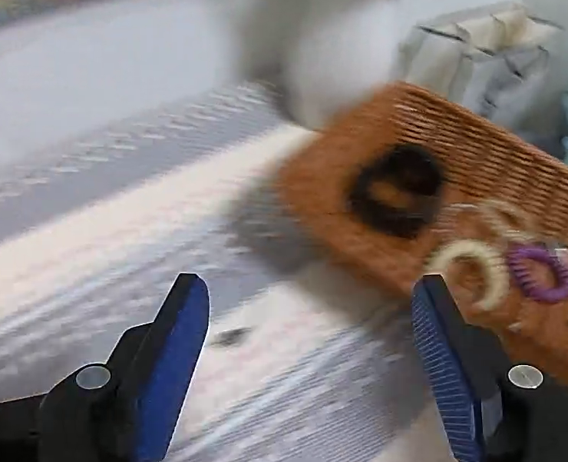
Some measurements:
[request] When you look at this picture and think about how far things are from the camera, which would you say is nearer, pixel (287, 423) or pixel (121, 442)?
[reply] pixel (121, 442)
[request] Guess how far pixel (416, 34) is from the lens. [cm]
[reply] 52.9
[request] Need depth of pixel (543, 354) from the camera. [cm]
[reply] 22.7
[request] please estimate depth for pixel (330, 443)
[cm]
[reply] 25.0
[request] In terms of depth, which comes first from the camera: pixel (448, 167) or pixel (77, 72)?
[reply] pixel (77, 72)
